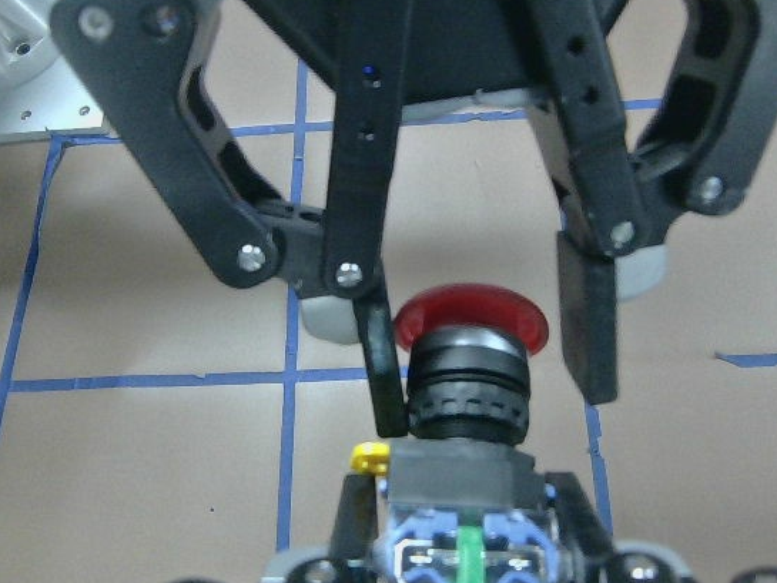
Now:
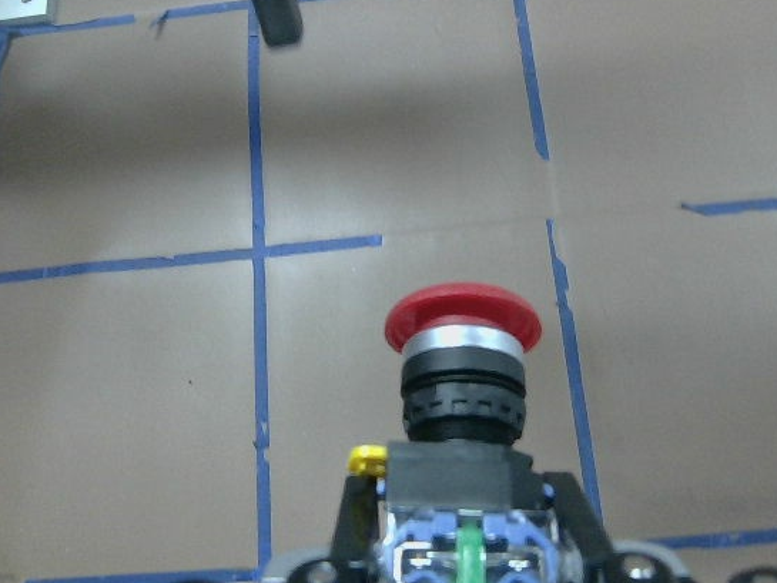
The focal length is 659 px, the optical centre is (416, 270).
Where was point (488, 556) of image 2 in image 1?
moved
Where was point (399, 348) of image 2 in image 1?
moved
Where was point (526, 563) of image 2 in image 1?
moved
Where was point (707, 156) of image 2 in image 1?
[741, 306]
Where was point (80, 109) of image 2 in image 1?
[125, 220]
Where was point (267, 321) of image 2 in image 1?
[294, 449]
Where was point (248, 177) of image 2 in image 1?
[284, 300]
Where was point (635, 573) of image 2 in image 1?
on the gripper
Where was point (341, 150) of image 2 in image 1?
hidden
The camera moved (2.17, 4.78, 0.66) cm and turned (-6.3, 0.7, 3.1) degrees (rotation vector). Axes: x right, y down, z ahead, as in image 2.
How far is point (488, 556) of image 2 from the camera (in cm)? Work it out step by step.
In image 1: it moved, so can't triangulate
Depth ~ 13.5 cm
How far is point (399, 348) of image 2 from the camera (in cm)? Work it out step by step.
In image 1: it moved, so can't triangulate
Depth ~ 18.8 cm
